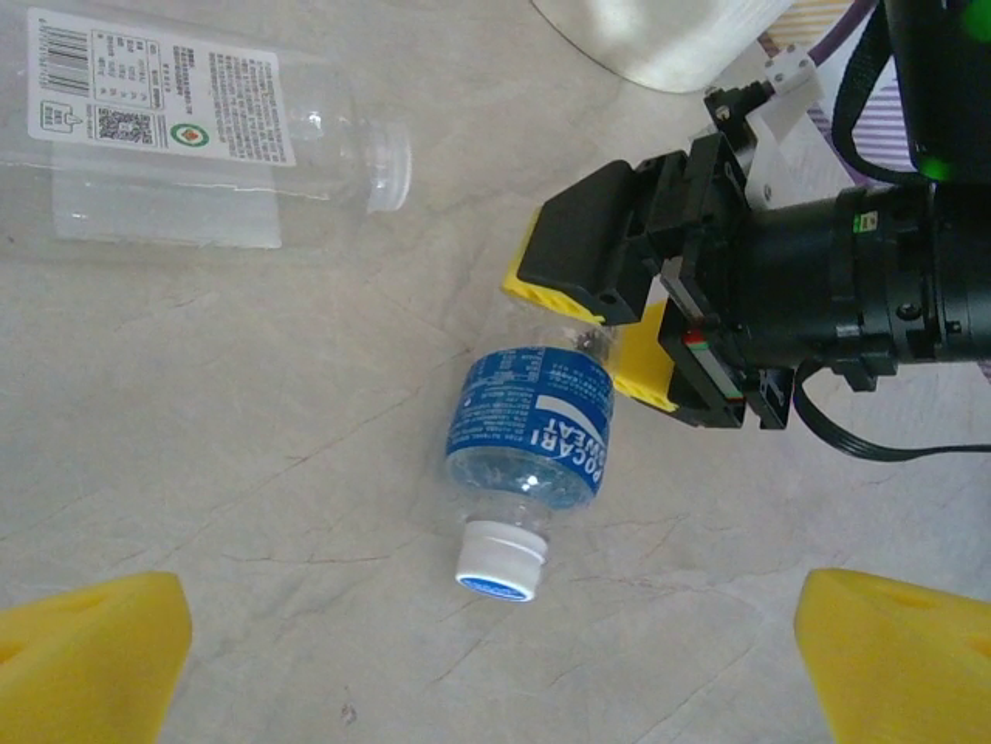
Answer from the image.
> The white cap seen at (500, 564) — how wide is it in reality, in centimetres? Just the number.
3.0
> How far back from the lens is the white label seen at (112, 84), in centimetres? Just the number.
21.4
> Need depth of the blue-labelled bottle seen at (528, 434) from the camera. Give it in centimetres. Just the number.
21.7
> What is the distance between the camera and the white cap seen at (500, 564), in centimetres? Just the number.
21.7
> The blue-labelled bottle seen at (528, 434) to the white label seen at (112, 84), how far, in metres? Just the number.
0.194
